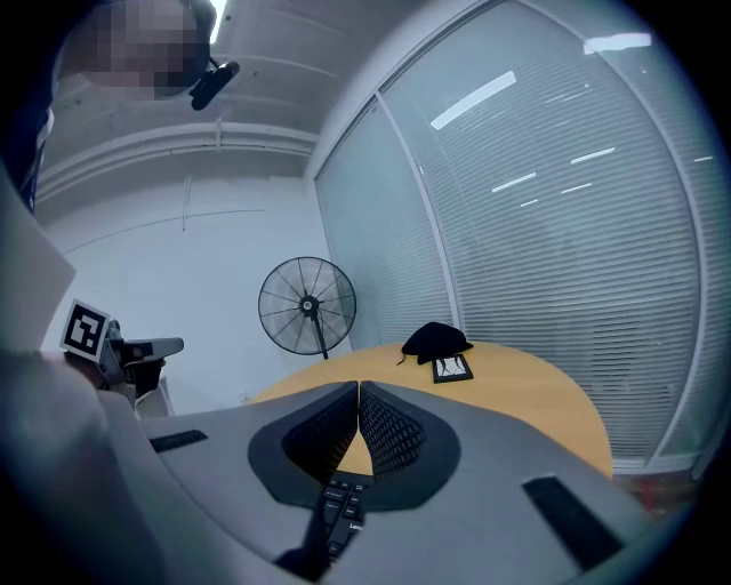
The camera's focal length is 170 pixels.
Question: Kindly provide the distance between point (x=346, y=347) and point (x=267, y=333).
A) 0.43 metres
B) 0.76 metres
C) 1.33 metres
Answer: B

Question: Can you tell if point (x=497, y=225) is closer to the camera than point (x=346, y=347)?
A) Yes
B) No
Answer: A

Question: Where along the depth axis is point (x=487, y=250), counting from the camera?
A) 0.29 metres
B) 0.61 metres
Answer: B

